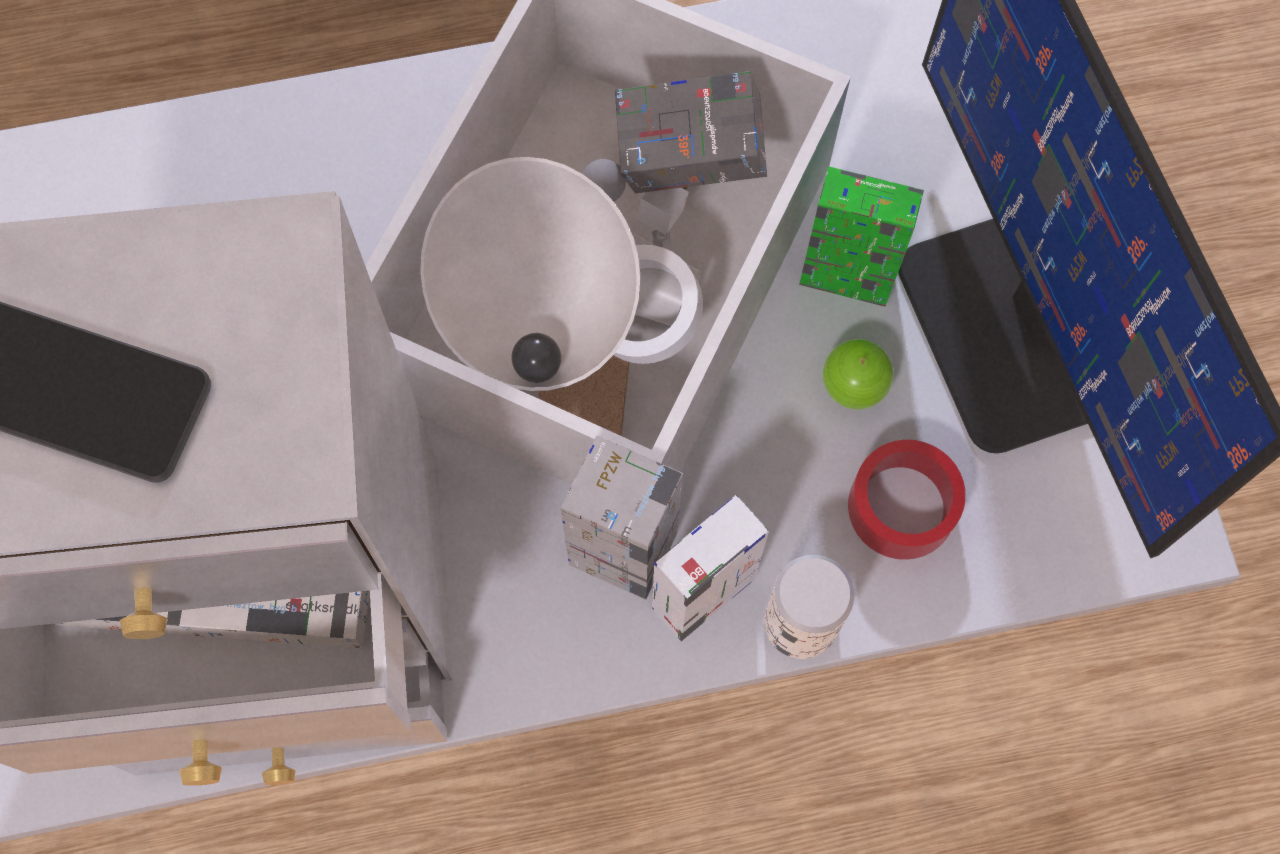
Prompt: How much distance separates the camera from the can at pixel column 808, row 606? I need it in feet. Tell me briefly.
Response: Along the camera's viewing axis, the can at pixel column 808, row 606 is 4.5 ft out.

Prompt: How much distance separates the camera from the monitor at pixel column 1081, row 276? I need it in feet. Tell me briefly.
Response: Along the camera's viewing axis, the monitor at pixel column 1081, row 276 is 4.5 ft out.

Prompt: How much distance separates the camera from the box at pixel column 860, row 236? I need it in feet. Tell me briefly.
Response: Along the camera's viewing axis, the box at pixel column 860, row 236 is 4.8 ft out.

